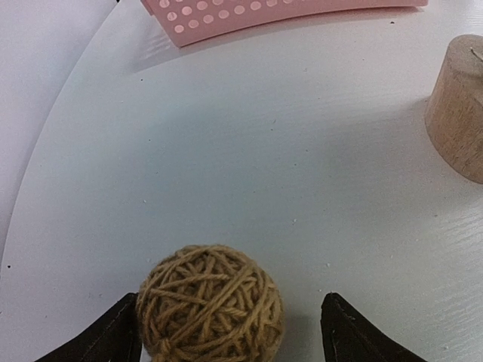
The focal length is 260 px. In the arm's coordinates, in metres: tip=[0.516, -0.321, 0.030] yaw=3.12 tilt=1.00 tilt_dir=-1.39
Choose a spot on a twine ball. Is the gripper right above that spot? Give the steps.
Twine ball: at (208, 305)
Where the gripper would land: (234, 309)
Offset right in the picture ≈ 0.000 m
Offset up in the picture ≈ 0.001 m
Picture right, in the arm's axes = (cos(yaw), sin(yaw)) = (cos(3.12), sin(3.12)) = (-1.000, 0.022)
Picture up, in the arm's axes = (-sin(yaw), cos(yaw)) = (-0.022, -1.000)
Move = offset right · picture right + offset up · picture up = 0.000 · (-1.000, 0.022) + 0.001 · (-0.022, -1.000) = (0.000, -0.001) m
Goal = tip + move = (0.516, -0.321) + (0.000, -0.001) = (0.516, -0.322) m
Length of the move = √(0.000² + (-0.001)²) = 0.001 m
Lined up (within 0.02 m)? 0.001 < 0.02, so yes
